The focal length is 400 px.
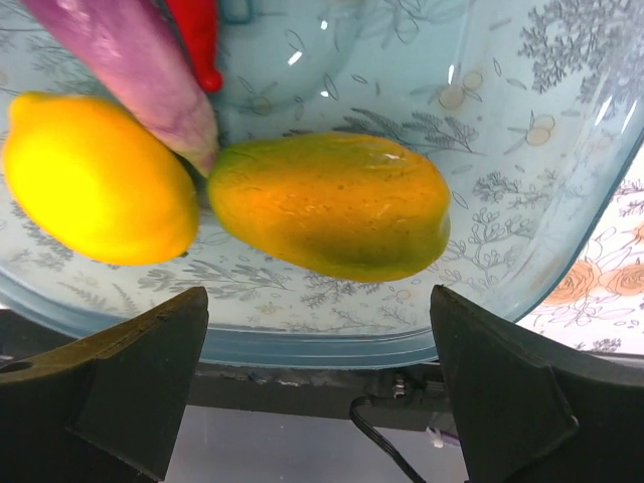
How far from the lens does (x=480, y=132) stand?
0.189 m

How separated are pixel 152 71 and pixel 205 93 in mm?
40

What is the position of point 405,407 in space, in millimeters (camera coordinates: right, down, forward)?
(73, 141, 345)

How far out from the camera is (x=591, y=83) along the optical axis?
0.171 meters

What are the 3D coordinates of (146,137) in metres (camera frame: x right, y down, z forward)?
(-0.074, -0.046, 0.166)

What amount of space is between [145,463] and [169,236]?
10.4 cm

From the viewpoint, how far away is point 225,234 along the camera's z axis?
0.243 m

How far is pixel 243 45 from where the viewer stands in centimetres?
17.4

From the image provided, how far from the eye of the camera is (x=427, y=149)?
0.645 feet

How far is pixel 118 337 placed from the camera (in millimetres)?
94

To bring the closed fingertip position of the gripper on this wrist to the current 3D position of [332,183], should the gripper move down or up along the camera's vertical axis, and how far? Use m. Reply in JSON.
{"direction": "up", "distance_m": 0.042}

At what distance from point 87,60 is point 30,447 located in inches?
5.44

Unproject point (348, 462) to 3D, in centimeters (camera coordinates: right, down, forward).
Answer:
(2.9, 23.5, 42.6)

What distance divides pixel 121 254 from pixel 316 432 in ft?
0.963

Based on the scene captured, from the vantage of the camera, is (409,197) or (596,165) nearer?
(409,197)

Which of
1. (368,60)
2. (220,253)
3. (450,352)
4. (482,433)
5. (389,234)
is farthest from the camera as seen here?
(220,253)

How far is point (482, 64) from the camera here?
6.71 inches

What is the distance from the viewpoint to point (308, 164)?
151 millimetres

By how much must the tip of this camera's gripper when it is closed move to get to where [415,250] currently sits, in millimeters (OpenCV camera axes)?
(37, -18, 5)

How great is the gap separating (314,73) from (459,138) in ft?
0.249

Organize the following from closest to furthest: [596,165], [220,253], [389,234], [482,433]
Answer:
[482,433] → [389,234] → [596,165] → [220,253]

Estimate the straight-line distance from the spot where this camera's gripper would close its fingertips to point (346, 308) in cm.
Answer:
12.9

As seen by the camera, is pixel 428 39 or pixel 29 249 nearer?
pixel 428 39

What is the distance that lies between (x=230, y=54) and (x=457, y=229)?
0.149 meters

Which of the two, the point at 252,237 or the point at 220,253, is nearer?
the point at 252,237

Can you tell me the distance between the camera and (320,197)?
14.9 cm

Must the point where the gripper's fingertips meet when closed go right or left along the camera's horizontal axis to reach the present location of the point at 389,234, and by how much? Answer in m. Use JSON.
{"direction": "right", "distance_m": 0.027}
